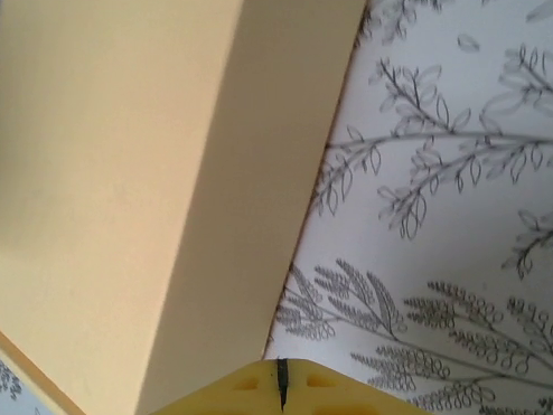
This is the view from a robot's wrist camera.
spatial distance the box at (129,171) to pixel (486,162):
8.8 cm
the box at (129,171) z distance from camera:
11.0 cm
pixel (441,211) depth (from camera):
11.0 cm
